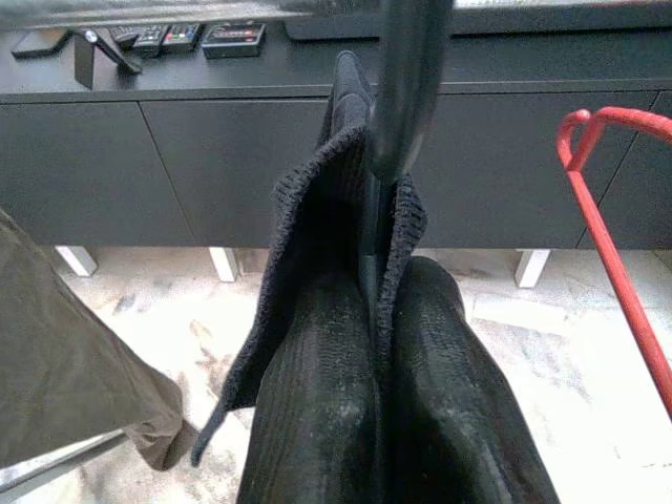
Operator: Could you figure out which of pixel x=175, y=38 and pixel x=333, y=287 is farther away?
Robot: Pixel x=175, y=38.
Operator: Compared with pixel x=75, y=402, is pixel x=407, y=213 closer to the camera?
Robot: Yep.
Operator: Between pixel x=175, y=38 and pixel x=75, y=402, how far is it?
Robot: Approximately 55.7 centimeters.
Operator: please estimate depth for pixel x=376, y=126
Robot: Approximately 6.1 centimeters.
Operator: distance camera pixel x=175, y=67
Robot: Approximately 62.2 centimeters.
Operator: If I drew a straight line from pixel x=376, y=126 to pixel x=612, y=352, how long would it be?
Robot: Approximately 95.5 centimeters.
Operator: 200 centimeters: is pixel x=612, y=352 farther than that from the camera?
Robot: Nope.
